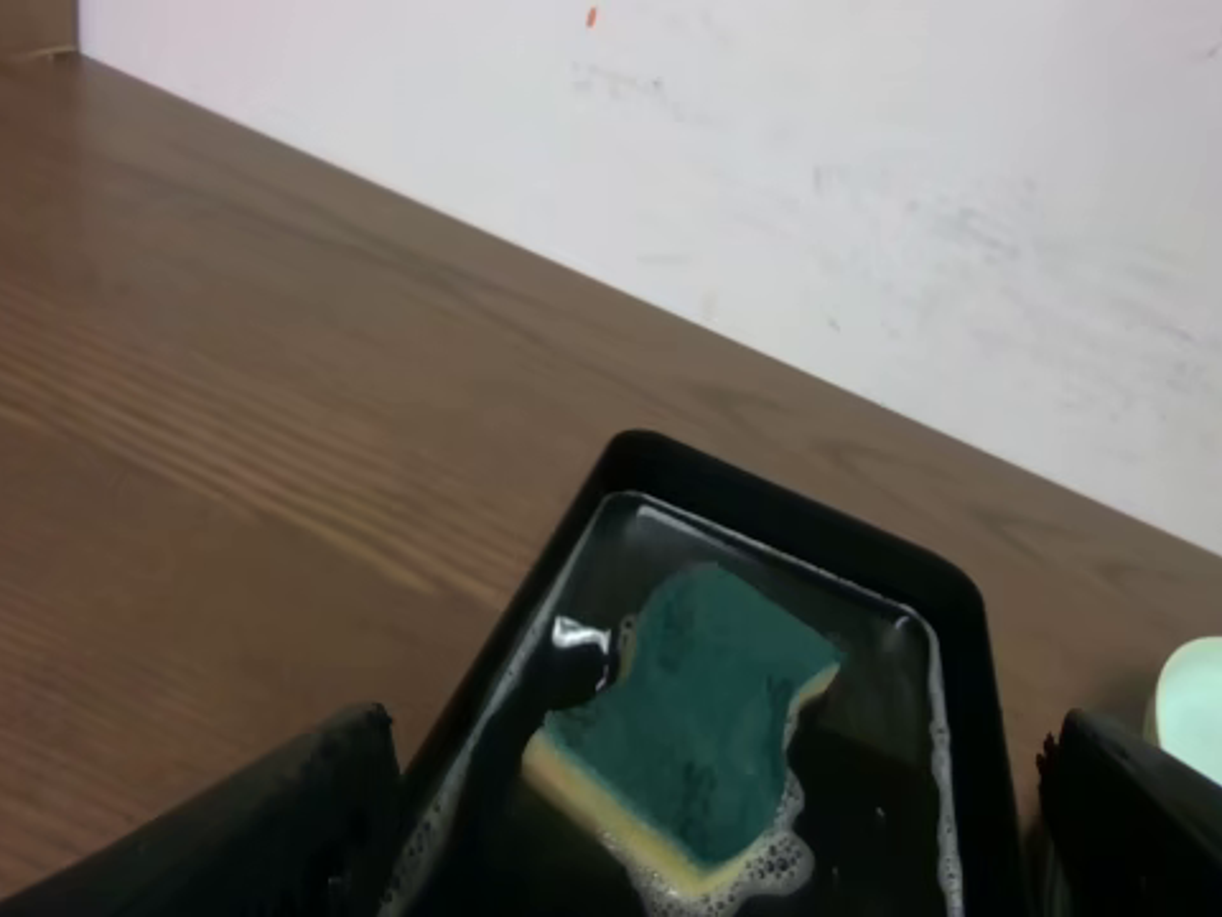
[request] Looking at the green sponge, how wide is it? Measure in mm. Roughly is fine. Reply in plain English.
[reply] The green sponge has a width of 63 mm.
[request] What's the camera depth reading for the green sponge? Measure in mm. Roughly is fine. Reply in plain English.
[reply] From the viewpoint of this photo, the green sponge is 249 mm away.
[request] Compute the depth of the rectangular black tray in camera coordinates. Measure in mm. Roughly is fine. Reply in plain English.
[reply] Relative to the camera, the rectangular black tray sits at a depth of 387 mm.
